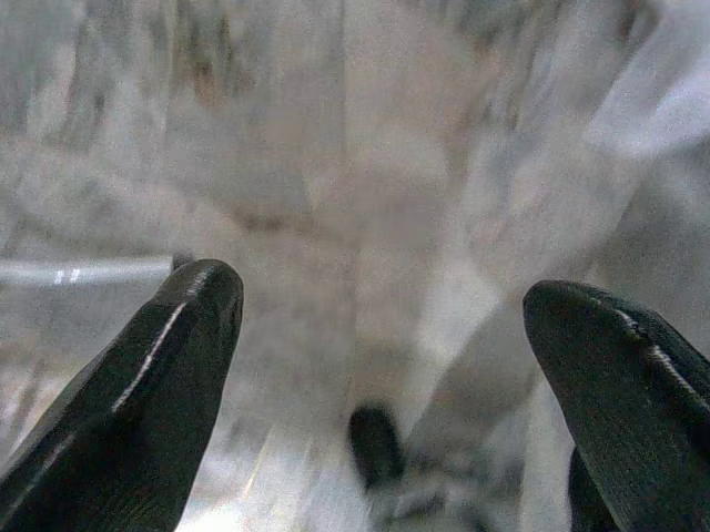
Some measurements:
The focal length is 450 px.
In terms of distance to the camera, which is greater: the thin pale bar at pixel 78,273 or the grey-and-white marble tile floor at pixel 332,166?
grey-and-white marble tile floor
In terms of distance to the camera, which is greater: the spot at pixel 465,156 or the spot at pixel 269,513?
spot at pixel 465,156
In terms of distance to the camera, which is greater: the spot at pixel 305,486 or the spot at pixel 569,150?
spot at pixel 569,150
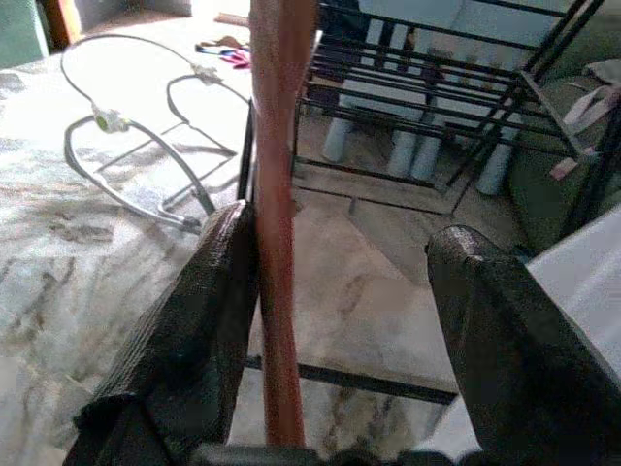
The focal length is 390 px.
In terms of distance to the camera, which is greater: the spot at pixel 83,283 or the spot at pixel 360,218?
spot at pixel 360,218
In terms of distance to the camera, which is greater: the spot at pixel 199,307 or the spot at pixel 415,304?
spot at pixel 415,304
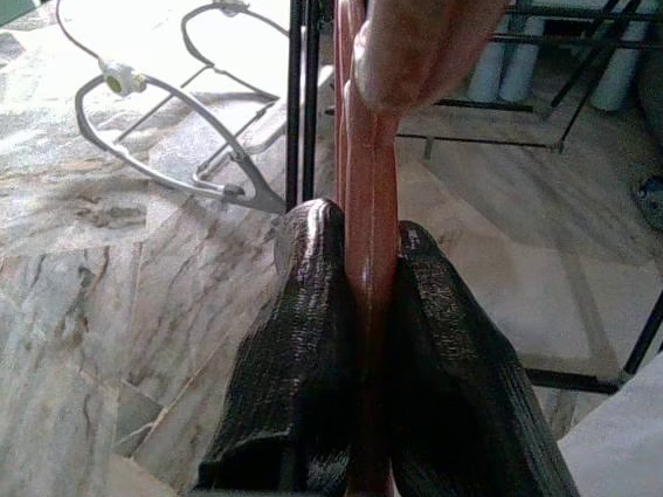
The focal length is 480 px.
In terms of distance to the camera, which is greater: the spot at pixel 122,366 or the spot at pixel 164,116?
spot at pixel 164,116
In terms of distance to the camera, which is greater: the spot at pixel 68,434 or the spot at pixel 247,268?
spot at pixel 247,268
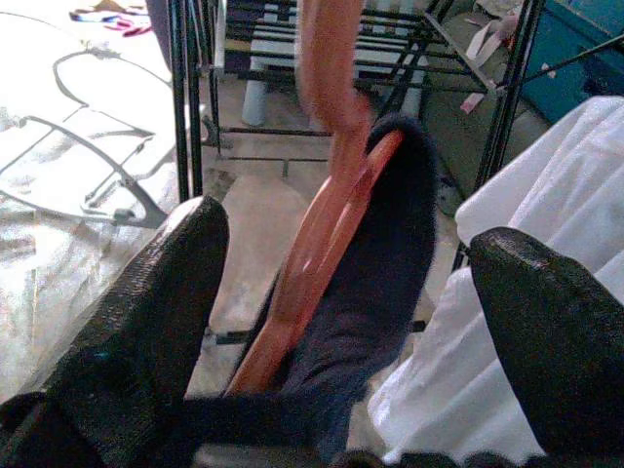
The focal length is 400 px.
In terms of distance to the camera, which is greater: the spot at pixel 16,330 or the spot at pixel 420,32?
spot at pixel 420,32
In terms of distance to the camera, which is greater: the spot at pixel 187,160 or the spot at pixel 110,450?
spot at pixel 187,160
